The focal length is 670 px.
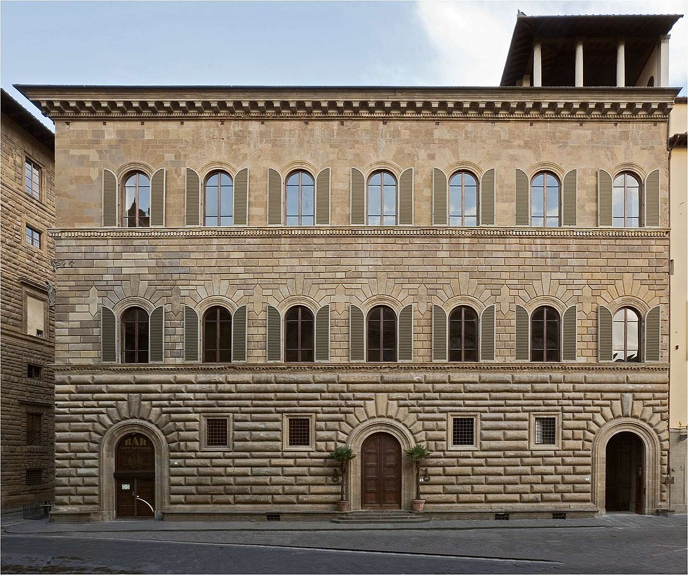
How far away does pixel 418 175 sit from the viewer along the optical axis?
2236 cm

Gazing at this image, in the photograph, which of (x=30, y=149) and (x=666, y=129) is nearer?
(x=666, y=129)

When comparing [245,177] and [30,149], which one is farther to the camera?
[30,149]

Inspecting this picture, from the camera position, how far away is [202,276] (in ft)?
72.3

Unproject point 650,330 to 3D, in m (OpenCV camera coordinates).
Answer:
(10.08, 1.41, 21.95)

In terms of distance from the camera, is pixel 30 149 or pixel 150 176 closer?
pixel 150 176

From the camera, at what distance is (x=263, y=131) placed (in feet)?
73.8

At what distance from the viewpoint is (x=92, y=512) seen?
21344 millimetres

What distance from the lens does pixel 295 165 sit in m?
22.4

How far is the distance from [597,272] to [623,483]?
24.1 feet

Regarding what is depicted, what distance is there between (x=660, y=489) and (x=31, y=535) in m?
19.6

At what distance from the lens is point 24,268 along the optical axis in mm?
27531

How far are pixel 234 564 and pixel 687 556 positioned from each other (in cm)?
1094

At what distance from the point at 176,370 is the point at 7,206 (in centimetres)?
1074

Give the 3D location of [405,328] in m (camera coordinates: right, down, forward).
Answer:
(2.03, 1.33, 21.89)

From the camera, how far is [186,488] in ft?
70.5

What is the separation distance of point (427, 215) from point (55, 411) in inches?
540

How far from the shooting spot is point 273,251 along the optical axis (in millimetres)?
22062

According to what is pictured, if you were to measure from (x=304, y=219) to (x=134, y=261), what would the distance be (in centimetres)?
577

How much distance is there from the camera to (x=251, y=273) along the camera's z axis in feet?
72.2

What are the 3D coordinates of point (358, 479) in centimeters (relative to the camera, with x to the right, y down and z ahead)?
(45, 618, 2152)
